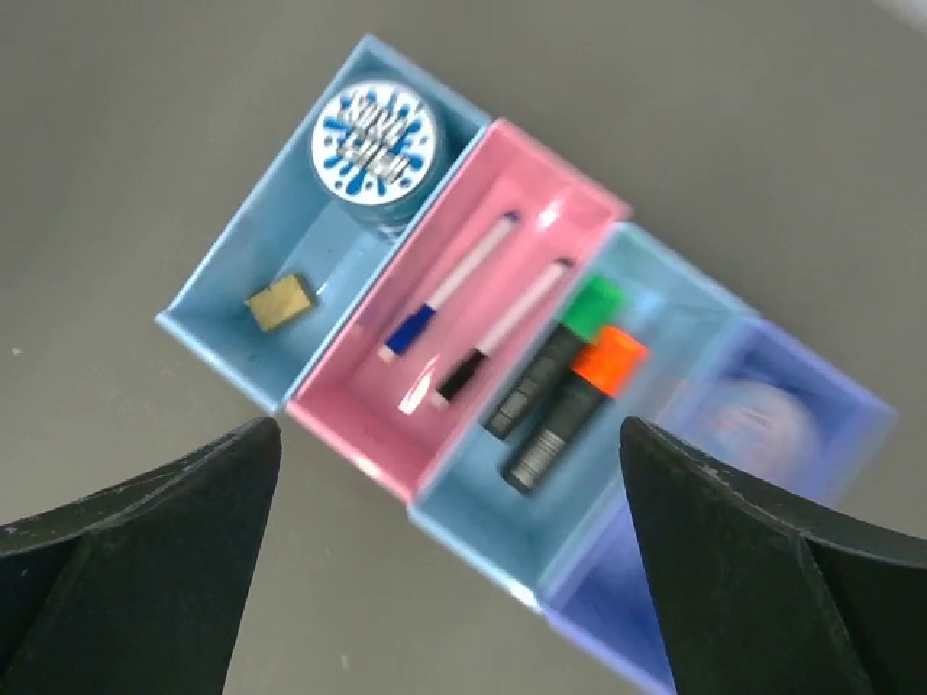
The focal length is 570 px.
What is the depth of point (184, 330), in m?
0.266
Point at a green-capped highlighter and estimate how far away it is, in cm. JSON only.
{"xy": [558, 355], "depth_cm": 31.5}
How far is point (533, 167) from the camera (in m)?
0.282
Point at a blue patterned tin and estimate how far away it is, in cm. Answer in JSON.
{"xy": [374, 141], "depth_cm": 26.5}
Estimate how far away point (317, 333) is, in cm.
33.5
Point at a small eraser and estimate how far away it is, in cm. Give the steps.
Pixel: (278, 303)
Edges: (255, 317), (304, 288)
Size in the image = √((304 - 255)² + (317 - 288)²) = 57 px
Actual size ≈ 3.3 cm
Depth = focal length · actual size / size in the image = 570 · 3.3 / 57 = 33.0 cm
